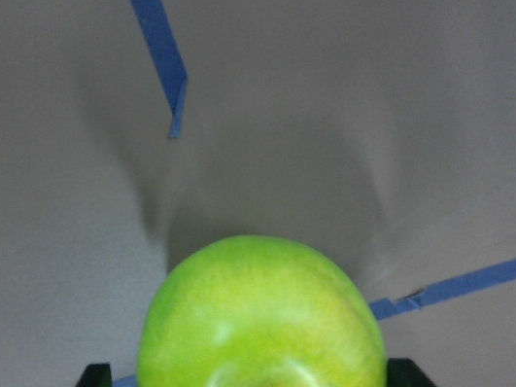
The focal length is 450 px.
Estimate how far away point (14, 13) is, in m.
0.153
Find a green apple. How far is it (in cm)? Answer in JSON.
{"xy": [261, 346], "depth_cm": 13.1}
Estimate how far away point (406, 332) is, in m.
0.193
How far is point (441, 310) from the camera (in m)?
0.190
